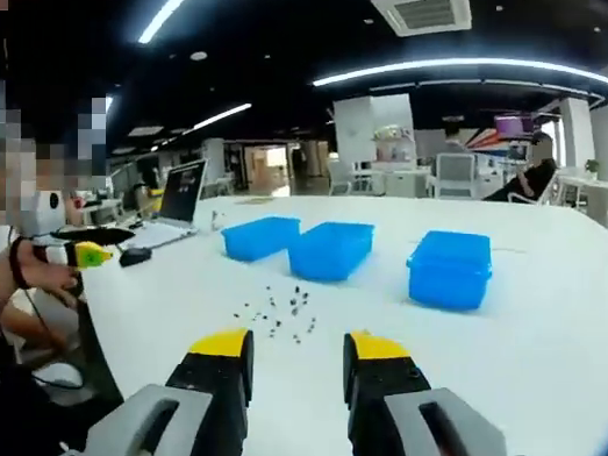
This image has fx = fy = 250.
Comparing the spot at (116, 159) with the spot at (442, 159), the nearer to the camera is the spot at (442, 159).
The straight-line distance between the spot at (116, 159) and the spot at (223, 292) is 5818 mm.
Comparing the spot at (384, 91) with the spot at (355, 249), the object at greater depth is the spot at (384, 91).
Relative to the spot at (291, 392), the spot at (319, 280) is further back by 213 mm.
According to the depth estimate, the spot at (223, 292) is 381 mm from the camera.
